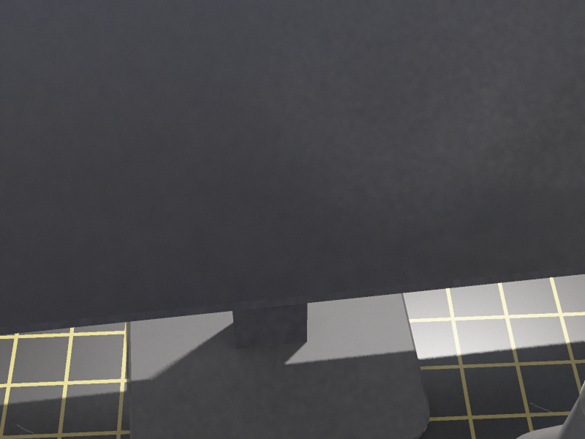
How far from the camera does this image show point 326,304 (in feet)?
2.522

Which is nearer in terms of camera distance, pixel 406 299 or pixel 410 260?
pixel 410 260

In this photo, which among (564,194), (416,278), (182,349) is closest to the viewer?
(564,194)

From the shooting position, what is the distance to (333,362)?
73.5 centimetres

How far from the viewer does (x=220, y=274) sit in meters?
0.647

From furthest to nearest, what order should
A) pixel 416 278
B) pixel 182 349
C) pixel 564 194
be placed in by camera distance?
pixel 182 349 > pixel 416 278 > pixel 564 194

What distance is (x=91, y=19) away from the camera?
0.471 meters

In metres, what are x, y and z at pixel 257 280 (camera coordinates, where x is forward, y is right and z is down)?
(0.658, -0.024, 0.042)

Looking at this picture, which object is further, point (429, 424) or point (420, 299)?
point (420, 299)

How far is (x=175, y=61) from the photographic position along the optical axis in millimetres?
498

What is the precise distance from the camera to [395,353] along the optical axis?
74.0 centimetres

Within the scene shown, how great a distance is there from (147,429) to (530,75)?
14.60 inches

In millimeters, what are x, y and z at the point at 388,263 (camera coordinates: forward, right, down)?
(661, 66, 30)

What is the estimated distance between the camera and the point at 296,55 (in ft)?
1.658

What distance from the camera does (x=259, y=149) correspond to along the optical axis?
55.7 centimetres

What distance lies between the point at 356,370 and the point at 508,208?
0.602 ft

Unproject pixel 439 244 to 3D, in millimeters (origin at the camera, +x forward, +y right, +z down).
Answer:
(651, 99, 17)

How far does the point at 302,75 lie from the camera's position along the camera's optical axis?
517 mm

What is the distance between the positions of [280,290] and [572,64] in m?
0.252

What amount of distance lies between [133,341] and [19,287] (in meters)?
0.138

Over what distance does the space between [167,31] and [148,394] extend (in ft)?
1.081

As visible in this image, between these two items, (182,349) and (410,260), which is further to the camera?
(182,349)

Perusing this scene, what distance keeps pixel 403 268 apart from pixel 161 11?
0.905 feet
